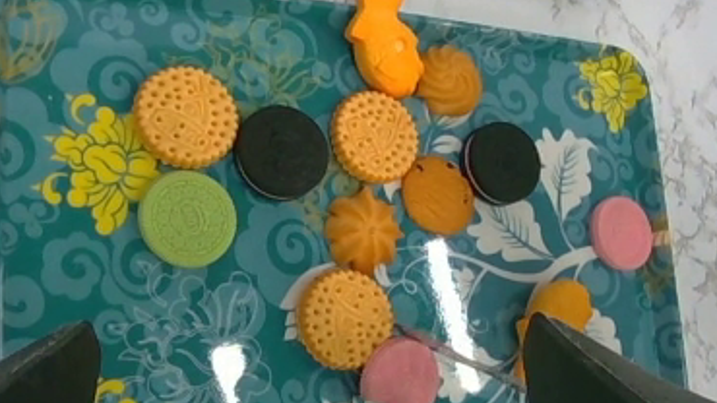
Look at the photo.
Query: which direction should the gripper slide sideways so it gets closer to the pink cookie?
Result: right
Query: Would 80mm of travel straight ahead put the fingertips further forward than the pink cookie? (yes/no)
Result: no
